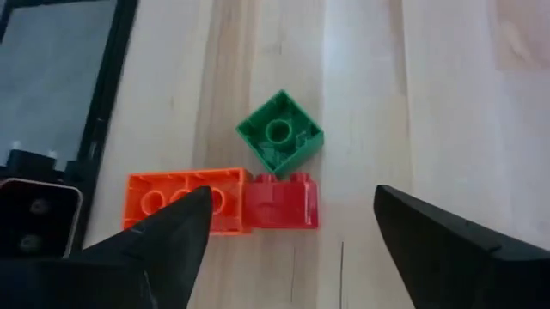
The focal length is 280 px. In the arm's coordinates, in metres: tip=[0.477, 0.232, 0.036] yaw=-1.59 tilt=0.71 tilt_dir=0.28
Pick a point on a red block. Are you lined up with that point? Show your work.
Red block: pixel (283, 204)
Spot straight below the gripper: (307, 206)
Gap right in the image ≈ -0.011 m
Gap up in the image ≈ 0.002 m
Image right, in the arm's axes = (cos(yaw), sin(yaw)) = (cos(-1.59), sin(-1.59)) = (-0.019, -1.000)
Image up, in the arm's axes = (-sin(yaw), cos(yaw)) = (1.000, -0.019)
Move = gap right * image right + gap up * image up = -0.011 * (-0.019, -1.000) + 0.002 * (1.000, -0.019) = (0.002, 0.011) m
Target = tip + move = (0.477, 0.232) + (0.002, 0.011) = (0.479, 0.243) m
Distance to move = sqrt(0.002^2 + 0.011^2) = 0.011 m
Lined up (within 0.02 m)? 0.011 < 0.02, so yes
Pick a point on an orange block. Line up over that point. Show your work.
Orange block: pixel (176, 182)
Spot straight below the gripper: (307, 206)
Gap right in the image ≈ -0.067 m
Gap up in the image ≈ 0.015 m
Image right, in the arm's axes = (cos(yaw), sin(yaw)) = (cos(-1.59), sin(-1.59)) = (-0.019, -1.000)
Image up, in the arm's axes = (-sin(yaw), cos(yaw)) = (1.000, -0.019)
Move = gap right * image right + gap up * image up = -0.067 * (-0.019, -1.000) + 0.015 * (1.000, -0.019) = (0.016, 0.067) m
Target = tip + move = (0.477, 0.232) + (0.016, 0.067) = (0.493, 0.299) m
Distance to move = sqrt(0.016^2 + 0.067^2) = 0.069 m
Already lined up (within 0.02 m)? 0.069 >= 0.02, so no
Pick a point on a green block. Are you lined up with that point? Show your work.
Green block: pixel (279, 132)
Spot straight below the gripper: (307, 206)
Gap right in the image ≈ -0.014 m
Gap up in the image ≈ 0.040 m
Image right, in the arm's axes = (cos(yaw), sin(yaw)) = (cos(-1.59), sin(-1.59)) = (-0.019, -1.000)
Image up, in the arm's axes = (-sin(yaw), cos(yaw)) = (1.000, -0.019)
Move = gap right * image right + gap up * image up = -0.014 * (-0.019, -1.000) + 0.040 * (1.000, -0.019) = (0.040, 0.013) m
Target = tip + move = (0.477, 0.232) + (0.040, 0.013) = (0.517, 0.245) m
Distance to move = sqrt(0.040^2 + 0.013^2) = 0.042 m
Lined up (within 0.02 m)? 0.042 >= 0.02, so no
